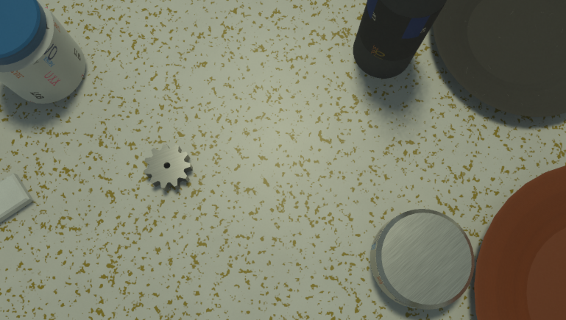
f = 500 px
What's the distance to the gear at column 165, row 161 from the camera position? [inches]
18.0 in

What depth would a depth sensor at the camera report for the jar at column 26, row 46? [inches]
15.7 in

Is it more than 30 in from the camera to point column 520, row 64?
no

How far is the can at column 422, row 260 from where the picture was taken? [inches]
16.5 in

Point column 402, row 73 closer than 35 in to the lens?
yes

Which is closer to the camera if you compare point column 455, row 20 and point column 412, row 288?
point column 412, row 288

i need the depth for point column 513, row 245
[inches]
17.6 in

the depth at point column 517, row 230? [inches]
17.6 in

